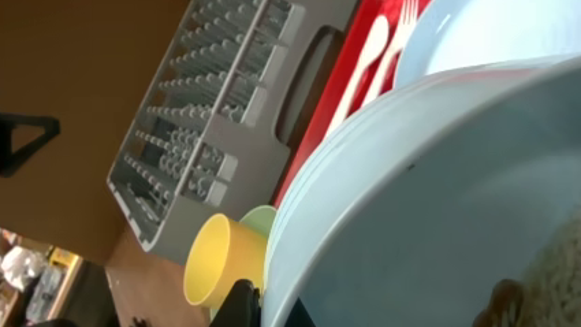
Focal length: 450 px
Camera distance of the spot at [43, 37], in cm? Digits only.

91.9

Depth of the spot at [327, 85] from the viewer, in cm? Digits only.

45.7

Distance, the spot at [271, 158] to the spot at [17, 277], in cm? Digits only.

229.2

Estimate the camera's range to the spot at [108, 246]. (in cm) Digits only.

101.8

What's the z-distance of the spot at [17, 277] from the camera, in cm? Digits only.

222.2

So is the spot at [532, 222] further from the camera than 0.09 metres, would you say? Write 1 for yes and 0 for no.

1

